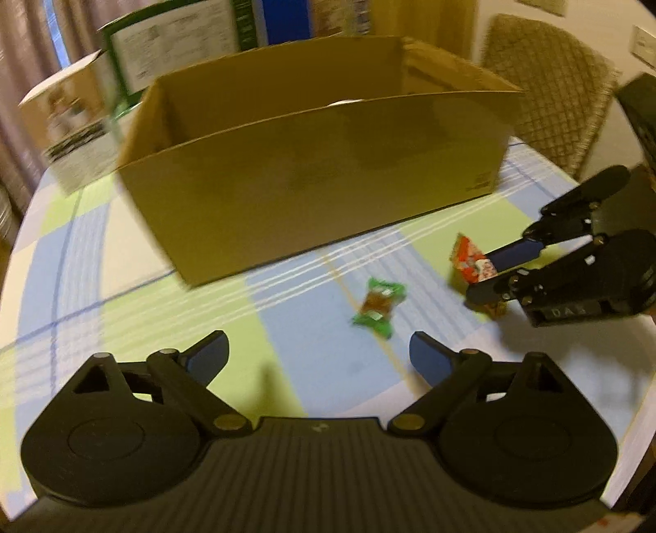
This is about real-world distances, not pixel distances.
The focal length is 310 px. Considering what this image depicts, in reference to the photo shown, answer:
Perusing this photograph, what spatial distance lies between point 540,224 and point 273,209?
7.87 inches

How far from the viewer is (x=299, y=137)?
0.587 feet

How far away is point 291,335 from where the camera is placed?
222 mm

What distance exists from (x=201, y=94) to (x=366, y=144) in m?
0.237

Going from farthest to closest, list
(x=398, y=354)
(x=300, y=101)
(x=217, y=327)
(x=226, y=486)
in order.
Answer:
(x=300, y=101), (x=217, y=327), (x=398, y=354), (x=226, y=486)

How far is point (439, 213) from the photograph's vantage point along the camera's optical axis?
292 mm

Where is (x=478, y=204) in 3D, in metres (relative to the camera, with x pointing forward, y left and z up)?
(0.298, -0.172, 0.060)

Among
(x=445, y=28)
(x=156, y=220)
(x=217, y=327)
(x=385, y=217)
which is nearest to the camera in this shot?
(x=156, y=220)

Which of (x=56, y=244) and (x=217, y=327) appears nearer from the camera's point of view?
(x=217, y=327)

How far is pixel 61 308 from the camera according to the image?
23.8 centimetres

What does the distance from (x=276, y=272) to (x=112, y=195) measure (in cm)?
28.5

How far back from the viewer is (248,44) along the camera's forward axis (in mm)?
330

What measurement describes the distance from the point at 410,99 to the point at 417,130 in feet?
0.095

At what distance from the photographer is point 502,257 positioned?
0.695 feet

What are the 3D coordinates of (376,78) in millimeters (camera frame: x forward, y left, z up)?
(370, -79, 255)

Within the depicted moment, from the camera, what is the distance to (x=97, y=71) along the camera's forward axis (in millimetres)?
270

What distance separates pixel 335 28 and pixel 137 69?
32.9cm

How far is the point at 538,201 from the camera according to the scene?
29.9 centimetres

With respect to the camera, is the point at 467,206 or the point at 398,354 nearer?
the point at 398,354

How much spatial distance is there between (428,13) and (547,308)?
0.879m

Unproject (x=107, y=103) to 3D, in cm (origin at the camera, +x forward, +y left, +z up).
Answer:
(31.3, 30.0, 22.1)

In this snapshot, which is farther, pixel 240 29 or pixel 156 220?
pixel 240 29

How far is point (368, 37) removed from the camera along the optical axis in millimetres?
318
